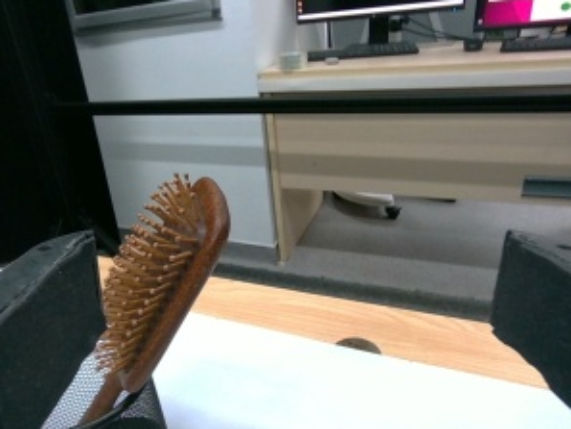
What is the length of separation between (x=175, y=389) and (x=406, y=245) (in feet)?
5.014

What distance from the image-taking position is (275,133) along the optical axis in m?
1.473

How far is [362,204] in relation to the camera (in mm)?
2138

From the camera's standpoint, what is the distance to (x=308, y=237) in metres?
1.891

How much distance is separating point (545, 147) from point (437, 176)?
0.294 meters

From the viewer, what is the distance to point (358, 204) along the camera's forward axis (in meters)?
2.142

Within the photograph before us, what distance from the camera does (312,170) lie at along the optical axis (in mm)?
1503

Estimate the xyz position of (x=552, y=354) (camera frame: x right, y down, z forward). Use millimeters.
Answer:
(50, 27, 82)

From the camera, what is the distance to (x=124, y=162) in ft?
5.563

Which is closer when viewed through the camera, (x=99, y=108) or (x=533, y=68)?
(x=533, y=68)

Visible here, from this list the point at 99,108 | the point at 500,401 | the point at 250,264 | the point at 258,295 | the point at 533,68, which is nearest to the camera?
the point at 500,401

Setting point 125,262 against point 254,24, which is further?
point 254,24

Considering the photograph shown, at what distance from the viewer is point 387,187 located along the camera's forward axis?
1.450 m

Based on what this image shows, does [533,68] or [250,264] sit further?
[250,264]

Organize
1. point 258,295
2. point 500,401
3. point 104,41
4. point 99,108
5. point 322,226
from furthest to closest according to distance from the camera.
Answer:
point 322,226, point 104,41, point 99,108, point 258,295, point 500,401

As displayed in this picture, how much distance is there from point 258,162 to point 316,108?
1.600 ft

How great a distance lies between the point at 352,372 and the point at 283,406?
0.071 metres

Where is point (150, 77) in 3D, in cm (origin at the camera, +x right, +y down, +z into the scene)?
(-48.5, -49.2, 147.9)

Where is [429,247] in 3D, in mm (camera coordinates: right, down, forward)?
(587, 134, 1749)

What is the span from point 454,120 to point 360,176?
0.344 m

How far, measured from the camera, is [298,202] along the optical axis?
179.0 cm

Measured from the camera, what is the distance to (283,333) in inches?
16.69

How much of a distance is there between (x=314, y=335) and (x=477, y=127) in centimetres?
102.9
